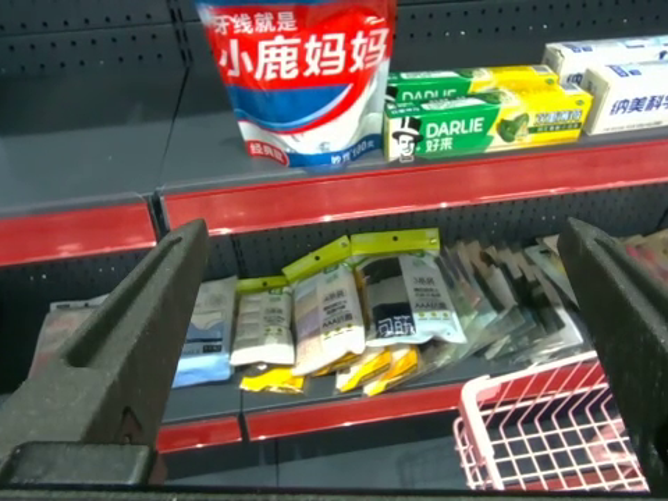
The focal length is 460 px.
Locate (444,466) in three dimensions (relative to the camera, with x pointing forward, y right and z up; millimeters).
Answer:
(994, 241, -473)

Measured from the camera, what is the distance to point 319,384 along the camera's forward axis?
0.724m

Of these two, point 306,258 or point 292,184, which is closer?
point 292,184

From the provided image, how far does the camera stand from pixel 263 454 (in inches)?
39.99

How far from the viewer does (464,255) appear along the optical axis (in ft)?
2.799

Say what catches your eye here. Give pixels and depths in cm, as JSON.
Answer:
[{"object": "red-and-blue pouch", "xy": [299, 77], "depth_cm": 35.9}]

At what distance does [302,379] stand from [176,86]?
0.457 meters

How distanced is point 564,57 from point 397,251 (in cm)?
41.1

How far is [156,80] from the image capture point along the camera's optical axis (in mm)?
595

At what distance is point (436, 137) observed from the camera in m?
0.401

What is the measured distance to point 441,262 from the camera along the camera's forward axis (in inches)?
31.70

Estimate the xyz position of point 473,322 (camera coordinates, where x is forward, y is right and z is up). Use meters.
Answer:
(0.757, 0.231, -0.120)

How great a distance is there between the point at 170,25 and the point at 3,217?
13.17 inches

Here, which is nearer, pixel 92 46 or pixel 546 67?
pixel 546 67

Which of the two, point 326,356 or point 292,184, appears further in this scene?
point 326,356

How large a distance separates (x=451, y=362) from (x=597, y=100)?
443 mm

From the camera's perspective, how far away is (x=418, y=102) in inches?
16.05

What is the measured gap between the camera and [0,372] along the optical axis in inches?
30.18
